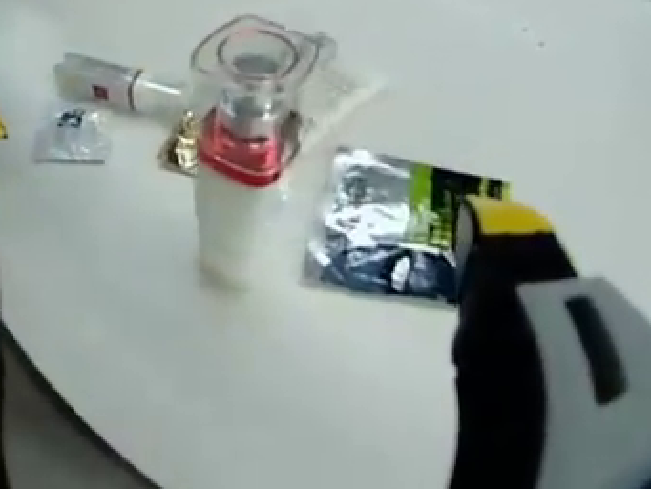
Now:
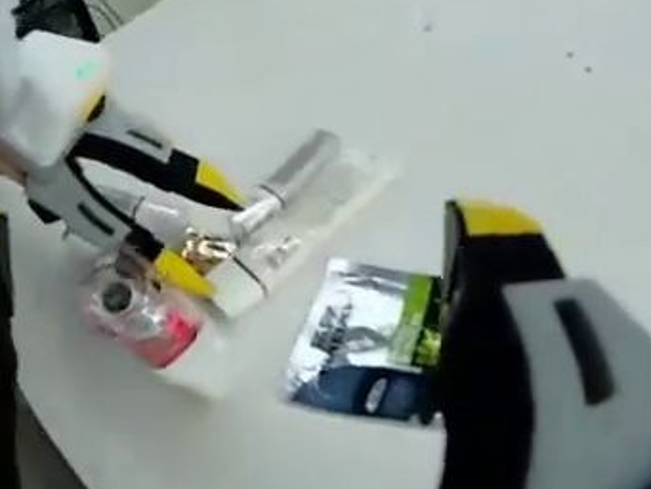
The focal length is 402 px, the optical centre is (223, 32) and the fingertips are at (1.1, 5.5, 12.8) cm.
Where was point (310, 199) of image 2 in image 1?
[319, 86]
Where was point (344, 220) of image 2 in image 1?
[349, 109]
